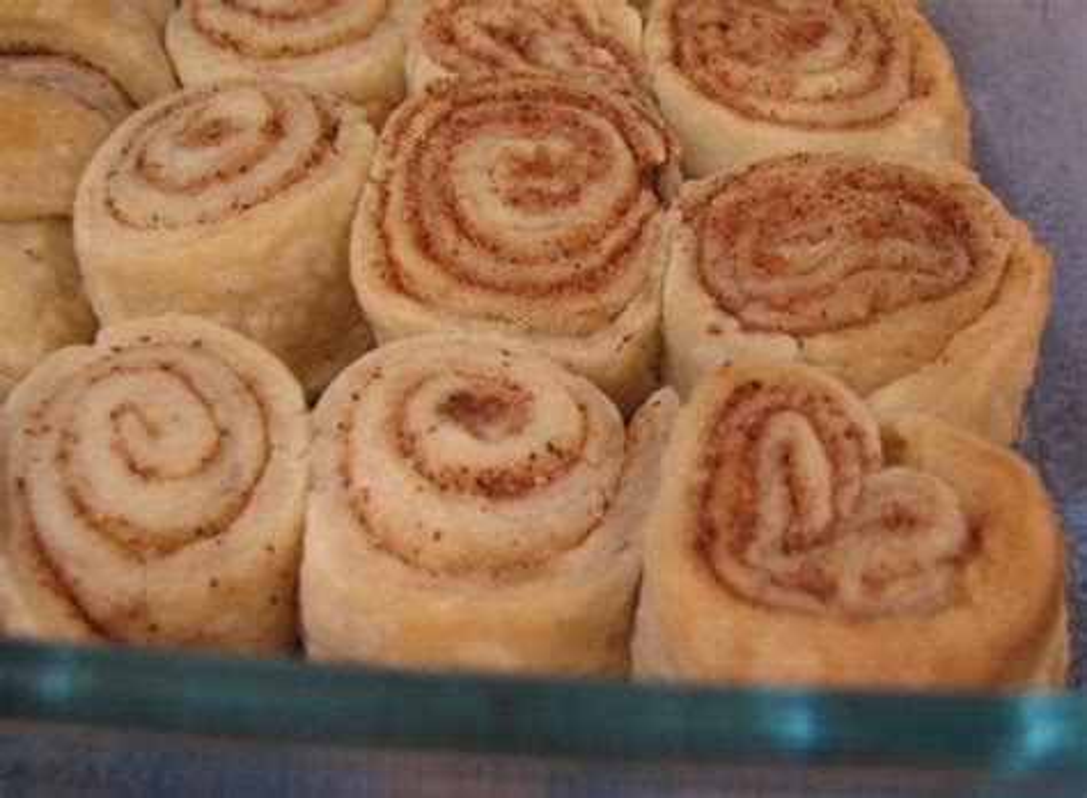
Prompt: how far away is the surface at (216, 69) from the camera in this shot
Use m. Just the number.
Response: 0.529

Prompt: What's the depth to the cinnamon roll at (845, 549), in m? Just the number.
Response: 0.416

Prompt: In this picture, how far from the camera is the surface at (622, 523), in m? Just the number.
Response: 0.437

Prompt: The surface at (363, 393): less than 0.2 meters from camera? Yes or no?
Response: No

Prompt: From the camera, how far is the surface at (237, 425), in m? Just the number.
Response: 0.452

